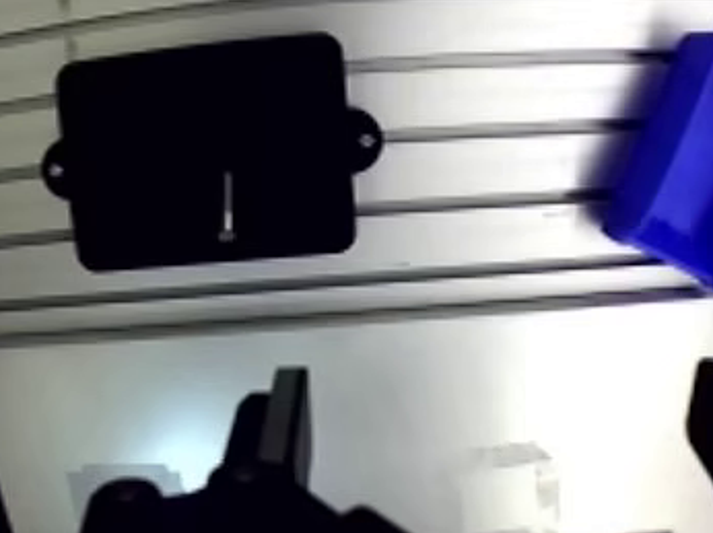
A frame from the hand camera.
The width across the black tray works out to 0.15 metres.
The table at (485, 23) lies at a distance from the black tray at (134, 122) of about 0.25 metres.
